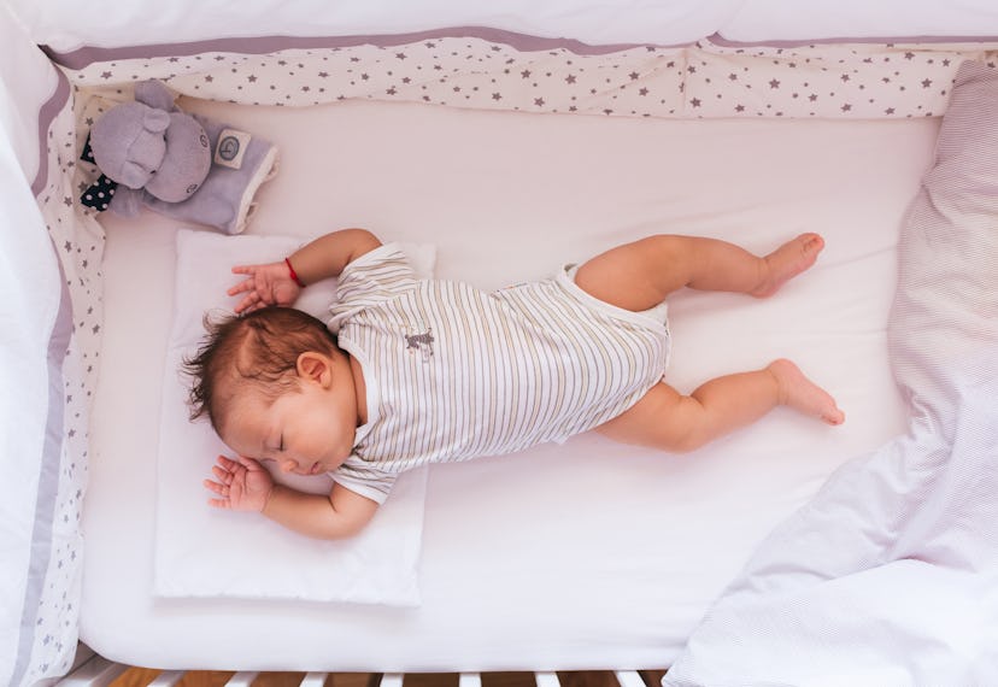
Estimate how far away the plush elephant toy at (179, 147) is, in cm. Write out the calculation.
Edge pixels: (90, 127), (252, 211)
Real size ≈ 25.6 cm
Apparent size = √((252 - 90)² + (211 - 127)²) = 182 px
Focal length ≈ 820 px
Depth = focal length × real size / apparent size = 820 × 25.6 / 182 = 115.3 cm
